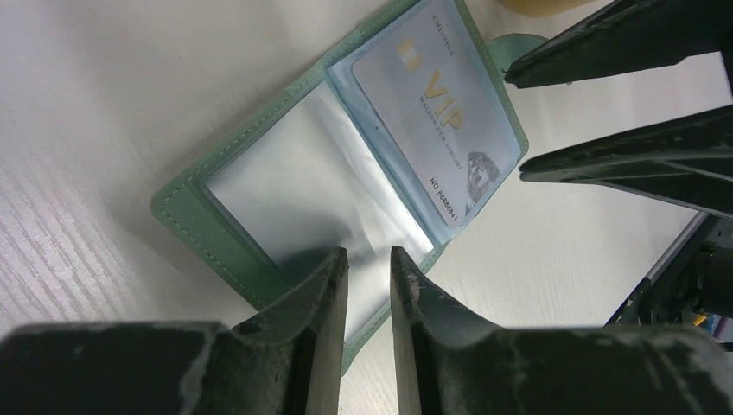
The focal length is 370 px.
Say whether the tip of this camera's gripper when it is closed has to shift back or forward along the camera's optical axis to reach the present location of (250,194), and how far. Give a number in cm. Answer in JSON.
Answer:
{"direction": "back", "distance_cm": 2.3}

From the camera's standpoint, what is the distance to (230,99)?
0.128m

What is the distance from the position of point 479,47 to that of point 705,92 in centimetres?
31.1

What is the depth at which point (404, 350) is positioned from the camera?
9.2 cm

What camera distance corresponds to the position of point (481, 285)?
20.4 centimetres

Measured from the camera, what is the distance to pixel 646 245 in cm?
30.8

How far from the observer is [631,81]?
27.0 centimetres

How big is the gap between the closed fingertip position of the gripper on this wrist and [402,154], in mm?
44

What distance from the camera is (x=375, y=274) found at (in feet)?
0.539

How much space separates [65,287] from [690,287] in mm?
446

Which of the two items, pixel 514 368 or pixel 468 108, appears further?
pixel 468 108

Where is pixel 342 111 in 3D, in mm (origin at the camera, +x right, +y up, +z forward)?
(-11, 37, 143)

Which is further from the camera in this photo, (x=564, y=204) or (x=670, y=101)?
(x=670, y=101)

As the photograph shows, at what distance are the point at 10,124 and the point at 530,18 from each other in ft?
0.745

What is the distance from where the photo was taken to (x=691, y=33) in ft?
0.381

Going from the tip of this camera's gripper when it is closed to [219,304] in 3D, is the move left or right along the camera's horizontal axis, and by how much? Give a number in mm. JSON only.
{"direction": "left", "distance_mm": 52}

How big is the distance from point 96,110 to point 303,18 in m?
0.076

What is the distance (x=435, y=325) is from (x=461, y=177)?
0.361ft

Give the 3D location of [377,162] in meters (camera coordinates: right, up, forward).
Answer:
(0.002, 0.019, 0.152)

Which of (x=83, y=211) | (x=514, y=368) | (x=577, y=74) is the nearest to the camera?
(x=514, y=368)

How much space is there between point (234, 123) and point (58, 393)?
0.111 m

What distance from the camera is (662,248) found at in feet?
1.066

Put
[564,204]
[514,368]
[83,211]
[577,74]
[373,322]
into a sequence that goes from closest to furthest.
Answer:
1. [514,368]
2. [83,211]
3. [577,74]
4. [373,322]
5. [564,204]

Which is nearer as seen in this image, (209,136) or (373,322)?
(209,136)

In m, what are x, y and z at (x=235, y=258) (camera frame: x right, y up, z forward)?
(-0.045, -0.017, 0.123)

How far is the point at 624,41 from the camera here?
11.8 centimetres

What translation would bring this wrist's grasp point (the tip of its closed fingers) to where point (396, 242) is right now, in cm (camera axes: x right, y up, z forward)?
(1.3, 0.4, 1.8)
